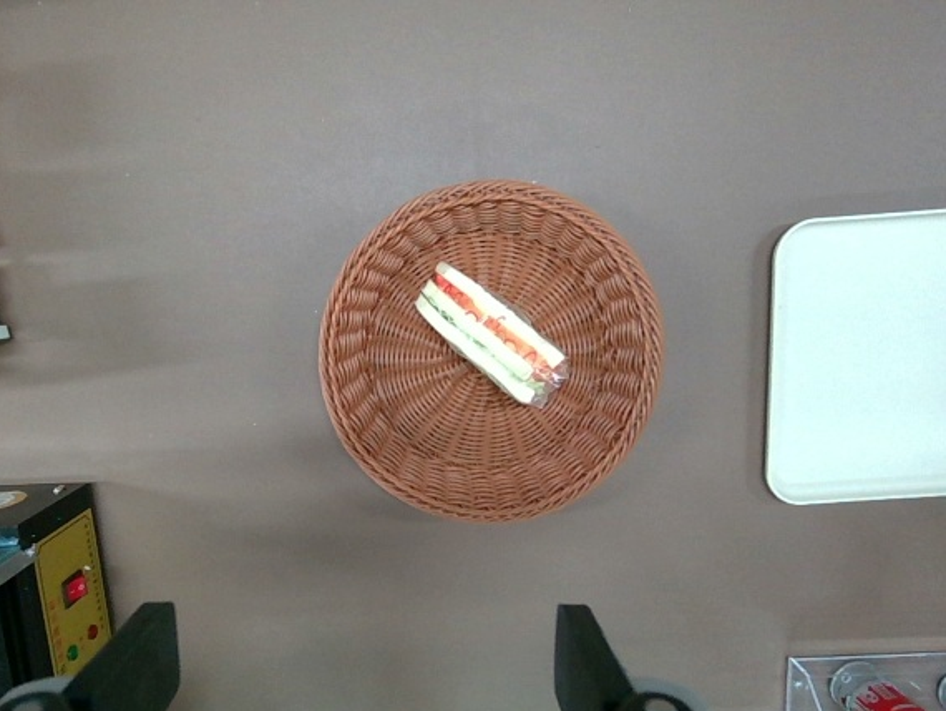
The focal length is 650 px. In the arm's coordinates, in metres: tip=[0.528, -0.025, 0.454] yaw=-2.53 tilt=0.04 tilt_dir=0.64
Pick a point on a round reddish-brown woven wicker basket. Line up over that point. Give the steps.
Round reddish-brown woven wicker basket: at (382, 416)
Where the gripper would land: (422, 384)
Error right in the picture: about -0.038 m
Error up in the picture: about -0.028 m
Picture right, in the arm's axes = (cos(yaw), sin(yaw)) = (cos(-2.53), sin(-2.53)) = (-0.819, -0.574)
Picture up, in the arm's axes = (-sin(yaw), cos(yaw)) = (0.574, -0.819)
Move = error right * picture right + error up * picture up = -0.038 * (-0.819, -0.574) + (-0.028) * (0.574, -0.819) = (0.015, 0.045) m
New position = tip + move = (0.528, -0.025) + (0.015, 0.045) = (0.543, 0.020) m
Distance to move = sqrt(0.015^2 + 0.045^2) = 0.047 m
Lined up already (within 0.02 m)? 0.047 >= 0.02, so no
